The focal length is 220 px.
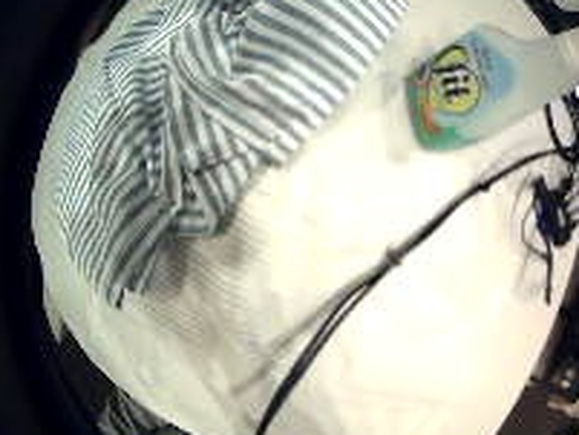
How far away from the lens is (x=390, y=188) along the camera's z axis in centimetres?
16.9

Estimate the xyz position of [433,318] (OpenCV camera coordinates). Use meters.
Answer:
(0.140, 0.106, 0.175)

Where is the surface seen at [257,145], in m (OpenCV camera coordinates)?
(-0.021, -0.044, 0.136)

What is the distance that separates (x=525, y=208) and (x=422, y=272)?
0.185 meters

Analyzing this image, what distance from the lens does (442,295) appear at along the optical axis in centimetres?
17.4

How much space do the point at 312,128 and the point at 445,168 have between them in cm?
13.2

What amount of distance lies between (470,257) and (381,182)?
5.23 inches

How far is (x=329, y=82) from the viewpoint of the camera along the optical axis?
0.127 metres

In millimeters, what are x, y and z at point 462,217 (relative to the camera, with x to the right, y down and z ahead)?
(168, -1, 170)

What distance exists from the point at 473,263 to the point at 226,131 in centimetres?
25.7

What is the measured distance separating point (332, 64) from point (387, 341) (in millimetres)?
235

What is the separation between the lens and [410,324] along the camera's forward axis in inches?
6.88

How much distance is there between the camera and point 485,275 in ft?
0.566

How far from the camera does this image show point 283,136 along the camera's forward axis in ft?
0.452

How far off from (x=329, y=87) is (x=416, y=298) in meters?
0.193

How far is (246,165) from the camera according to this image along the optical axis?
0.141 m

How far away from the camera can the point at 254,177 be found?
162 mm

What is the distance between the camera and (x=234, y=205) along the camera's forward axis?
16.1 centimetres
